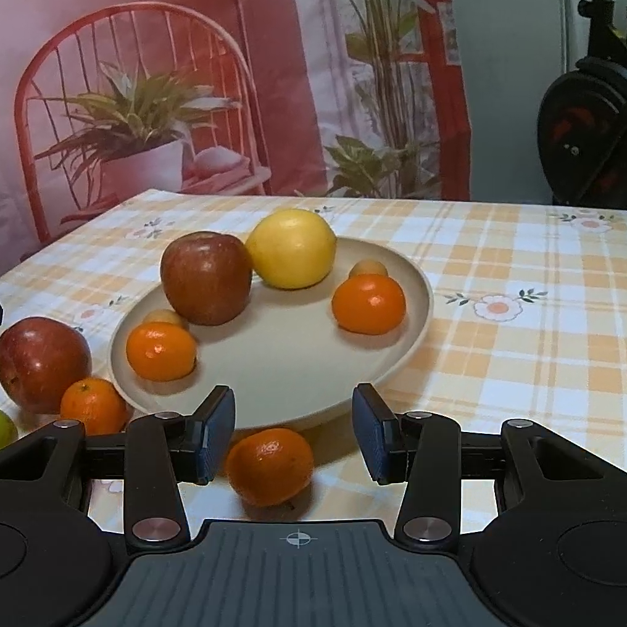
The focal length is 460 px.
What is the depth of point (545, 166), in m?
1.28
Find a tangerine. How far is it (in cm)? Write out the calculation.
Pixel: (367, 302)
Edges: (331, 304), (405, 304)
Size in the image = 405 - 331 = 74 px
Real size ≈ 4.3 cm
Distance = focal length · real size / size in the image = 460 · 4.3 / 74 = 26.7 cm
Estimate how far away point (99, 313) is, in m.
0.37
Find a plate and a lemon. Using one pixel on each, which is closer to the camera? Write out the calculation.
Plate: at (291, 368), depth ≈ 25.7 cm
Lemon: at (291, 246), depth ≈ 30.1 cm
Compare the depths: 25.7 < 30.1
Answer: plate
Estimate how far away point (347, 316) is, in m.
0.26
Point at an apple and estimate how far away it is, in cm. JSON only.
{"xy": [41, 355], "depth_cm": 23.4}
